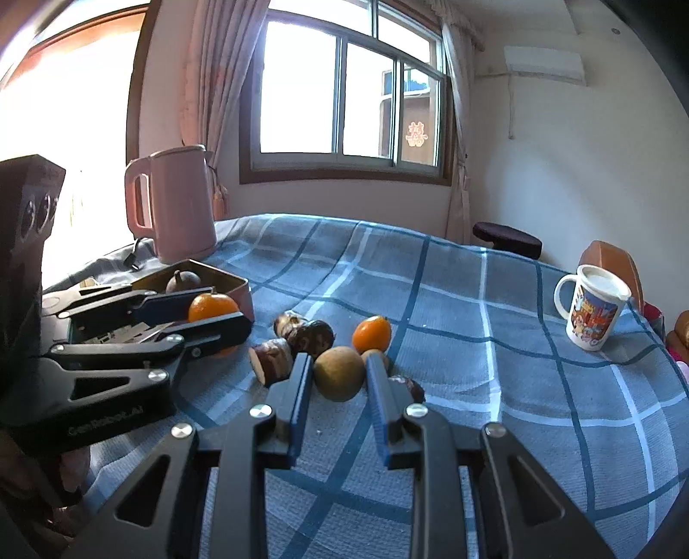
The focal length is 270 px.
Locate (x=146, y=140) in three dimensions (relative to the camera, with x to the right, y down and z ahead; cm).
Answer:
(-81.5, -65.9, 76.0)

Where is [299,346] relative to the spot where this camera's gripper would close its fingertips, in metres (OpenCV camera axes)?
(-0.031, 0.005, 0.079)

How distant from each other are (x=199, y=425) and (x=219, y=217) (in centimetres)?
105.5

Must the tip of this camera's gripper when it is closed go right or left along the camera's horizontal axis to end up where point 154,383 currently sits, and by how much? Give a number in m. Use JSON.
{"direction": "left", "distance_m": 0.065}

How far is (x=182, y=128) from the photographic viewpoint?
816 mm

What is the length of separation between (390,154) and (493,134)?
1.191 m

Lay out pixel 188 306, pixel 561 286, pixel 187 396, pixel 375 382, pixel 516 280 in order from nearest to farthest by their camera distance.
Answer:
1. pixel 375 382
2. pixel 188 306
3. pixel 187 396
4. pixel 561 286
5. pixel 516 280

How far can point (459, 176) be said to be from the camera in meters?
2.053

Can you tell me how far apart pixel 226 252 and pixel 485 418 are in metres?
0.491

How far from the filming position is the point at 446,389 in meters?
0.204

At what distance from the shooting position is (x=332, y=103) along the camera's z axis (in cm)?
129.8

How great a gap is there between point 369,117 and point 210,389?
1874 mm

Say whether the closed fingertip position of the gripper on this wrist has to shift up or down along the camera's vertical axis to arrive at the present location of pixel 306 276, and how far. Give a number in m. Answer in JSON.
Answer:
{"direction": "up", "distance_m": 0.064}

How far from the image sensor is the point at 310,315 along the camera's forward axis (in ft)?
0.985

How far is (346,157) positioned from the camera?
1.485 meters

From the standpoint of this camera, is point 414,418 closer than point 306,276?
Yes

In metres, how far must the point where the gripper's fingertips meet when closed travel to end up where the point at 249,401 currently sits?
0.103

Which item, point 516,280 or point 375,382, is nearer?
point 375,382

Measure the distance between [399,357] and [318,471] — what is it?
138mm

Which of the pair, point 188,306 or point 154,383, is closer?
point 154,383

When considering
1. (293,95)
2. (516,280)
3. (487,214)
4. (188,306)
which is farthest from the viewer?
(487,214)

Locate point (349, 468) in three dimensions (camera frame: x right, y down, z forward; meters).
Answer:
(0.008, 0.112, 0.143)

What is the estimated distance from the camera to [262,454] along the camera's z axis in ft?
0.212

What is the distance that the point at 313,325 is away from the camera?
222 millimetres

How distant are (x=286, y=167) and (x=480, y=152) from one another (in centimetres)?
196.4

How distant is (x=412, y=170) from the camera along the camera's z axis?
1.854 meters

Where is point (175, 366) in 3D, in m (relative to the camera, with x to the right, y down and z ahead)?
(-0.066, 0.029, 0.090)
